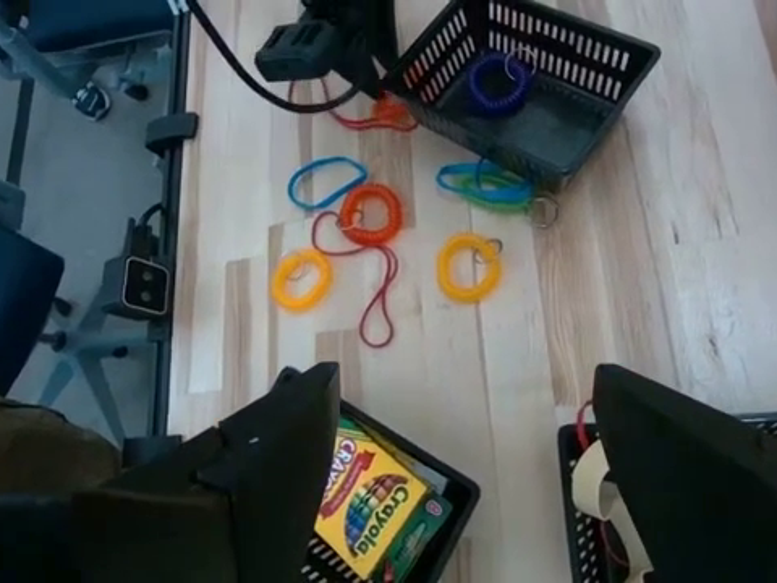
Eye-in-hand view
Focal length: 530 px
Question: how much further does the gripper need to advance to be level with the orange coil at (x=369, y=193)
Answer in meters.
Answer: 0.336 m

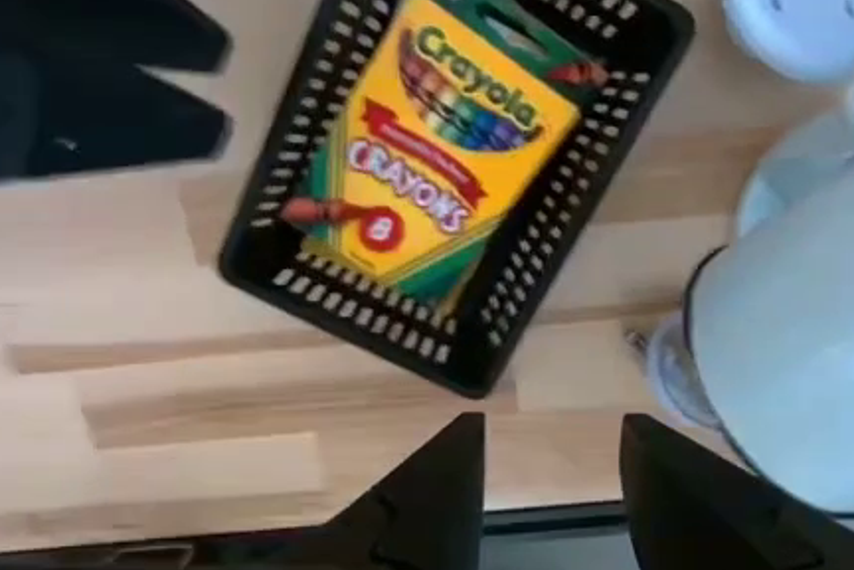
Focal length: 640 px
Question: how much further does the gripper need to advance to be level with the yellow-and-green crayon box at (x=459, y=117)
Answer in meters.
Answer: 0.150 m

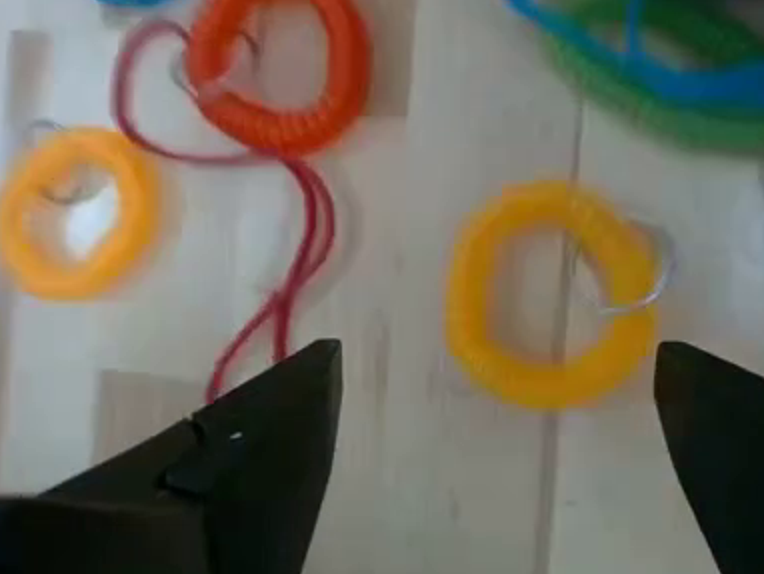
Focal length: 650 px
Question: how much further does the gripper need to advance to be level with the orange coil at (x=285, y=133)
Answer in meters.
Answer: 0.074 m

